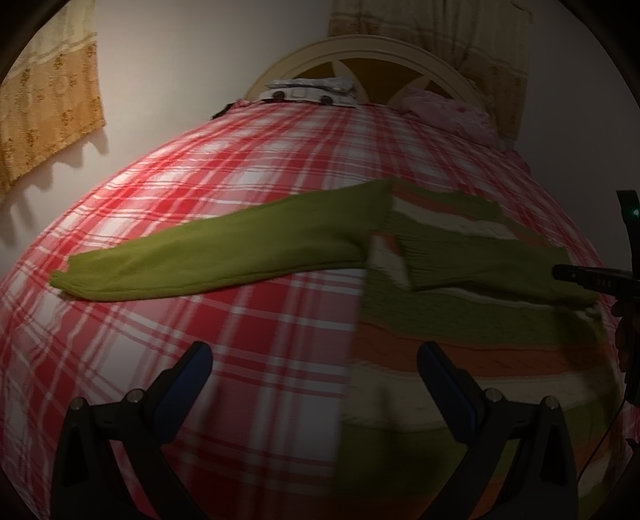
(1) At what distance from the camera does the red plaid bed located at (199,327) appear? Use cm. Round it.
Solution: About 17 centimetres
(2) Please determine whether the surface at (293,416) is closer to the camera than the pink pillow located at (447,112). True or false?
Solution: True
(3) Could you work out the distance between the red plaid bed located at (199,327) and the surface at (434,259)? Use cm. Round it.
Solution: About 22 centimetres
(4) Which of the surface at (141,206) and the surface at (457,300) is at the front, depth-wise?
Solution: The surface at (457,300)
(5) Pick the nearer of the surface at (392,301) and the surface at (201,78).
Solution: The surface at (392,301)
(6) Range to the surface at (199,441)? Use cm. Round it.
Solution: About 11 centimetres
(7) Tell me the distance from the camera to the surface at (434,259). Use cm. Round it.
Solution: About 22 centimetres
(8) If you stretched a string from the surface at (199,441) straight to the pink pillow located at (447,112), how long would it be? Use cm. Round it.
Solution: About 157 centimetres
